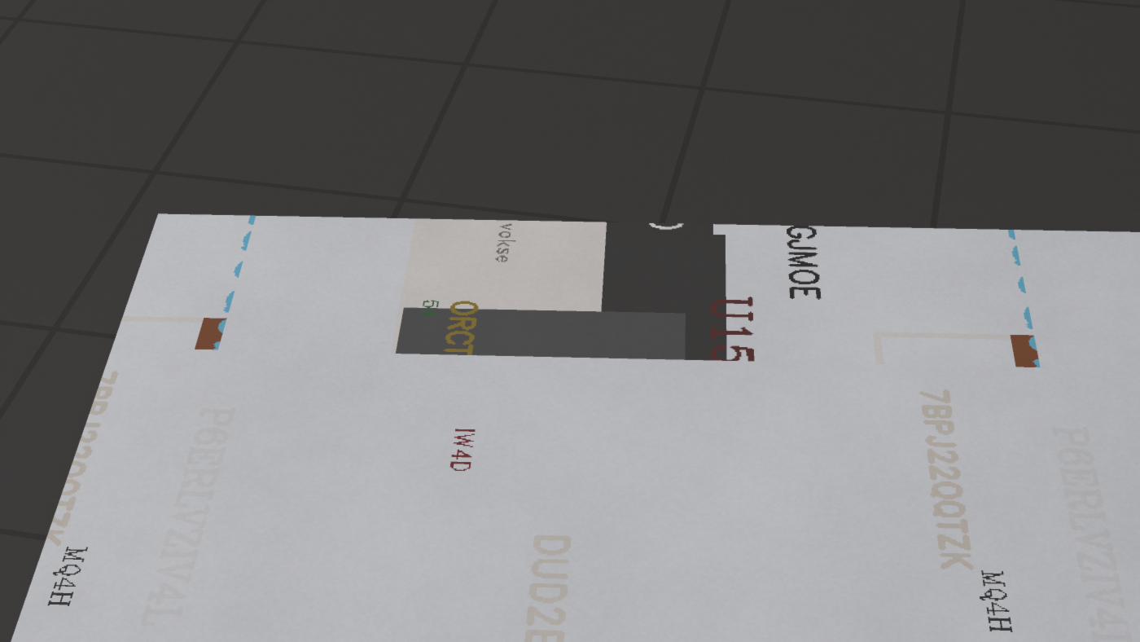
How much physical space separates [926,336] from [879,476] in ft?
0.123

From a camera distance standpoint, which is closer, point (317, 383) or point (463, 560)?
point (463, 560)

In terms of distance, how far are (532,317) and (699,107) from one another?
95mm

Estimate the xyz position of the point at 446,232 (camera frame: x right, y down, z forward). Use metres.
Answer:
(-0.023, -0.016, 0.396)

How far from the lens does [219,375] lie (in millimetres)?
364

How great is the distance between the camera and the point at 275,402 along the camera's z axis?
1.177ft

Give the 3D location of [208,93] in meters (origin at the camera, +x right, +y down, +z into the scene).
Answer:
(-0.078, -0.049, 0.460)

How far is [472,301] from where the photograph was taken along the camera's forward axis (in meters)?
0.380

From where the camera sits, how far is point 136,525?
336mm

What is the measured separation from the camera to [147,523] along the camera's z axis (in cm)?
33.6

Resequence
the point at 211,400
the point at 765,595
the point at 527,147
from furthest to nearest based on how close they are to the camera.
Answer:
the point at 527,147 > the point at 211,400 > the point at 765,595

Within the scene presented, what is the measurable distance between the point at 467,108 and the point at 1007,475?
0.525 ft

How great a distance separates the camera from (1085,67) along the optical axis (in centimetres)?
46.3

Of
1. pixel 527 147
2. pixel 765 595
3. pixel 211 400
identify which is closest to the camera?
pixel 765 595

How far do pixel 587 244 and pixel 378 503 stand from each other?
3.01 inches

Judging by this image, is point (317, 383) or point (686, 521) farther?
point (317, 383)

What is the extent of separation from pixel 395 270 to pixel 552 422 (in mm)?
51

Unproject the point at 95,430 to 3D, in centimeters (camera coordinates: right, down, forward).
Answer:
(-7.8, 1.8, 35.4)

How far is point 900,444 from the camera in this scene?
1.143ft

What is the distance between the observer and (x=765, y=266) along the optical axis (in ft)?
1.268

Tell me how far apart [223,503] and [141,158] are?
0.404ft

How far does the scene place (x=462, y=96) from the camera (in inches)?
18.00

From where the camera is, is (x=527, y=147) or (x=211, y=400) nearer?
(x=211, y=400)
